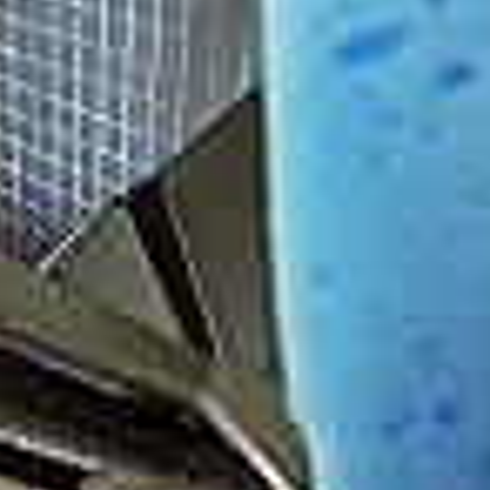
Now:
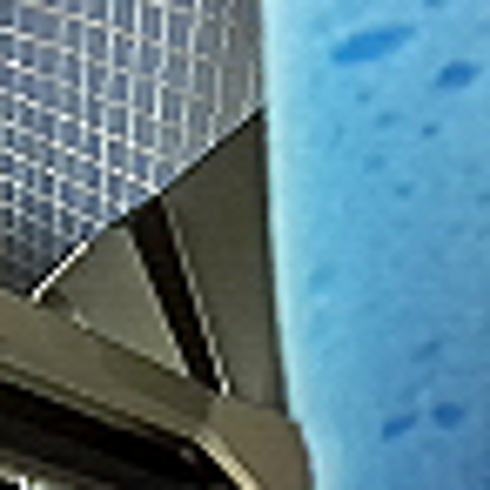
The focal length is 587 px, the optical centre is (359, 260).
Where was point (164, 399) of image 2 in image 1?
[164, 365]
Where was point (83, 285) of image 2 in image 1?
[82, 266]
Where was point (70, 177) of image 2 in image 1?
[69, 164]
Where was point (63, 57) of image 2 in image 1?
[58, 42]
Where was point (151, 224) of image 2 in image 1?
[150, 209]
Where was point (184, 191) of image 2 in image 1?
[180, 171]
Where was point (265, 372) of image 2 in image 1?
[263, 343]
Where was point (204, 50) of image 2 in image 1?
[197, 31]
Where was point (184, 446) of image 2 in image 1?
[185, 411]
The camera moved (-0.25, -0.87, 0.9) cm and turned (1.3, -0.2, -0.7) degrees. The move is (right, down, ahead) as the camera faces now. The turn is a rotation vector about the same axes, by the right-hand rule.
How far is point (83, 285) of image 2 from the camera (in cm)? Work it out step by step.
Same point in image 1: (82, 266)
Lens distortion: small
Without the rotation = (82, 266) rotated by (-1.3, 0.2, 0.7) degrees = (84, 276)
Parallax in y = 276 − 285 = -9 px, too small to triangulate
Estimated depth ≈ 59.2 cm
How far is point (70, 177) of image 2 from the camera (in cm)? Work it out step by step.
Same point in image 1: (69, 164)
Lens distortion: small
Without the rotation = (69, 164) rotated by (-1.3, 0.2, 0.7) degrees = (74, 174)
Parallax in x = 74 − 70 = 4 px, too small to triangulate
Estimated depth ≈ 99.1 cm
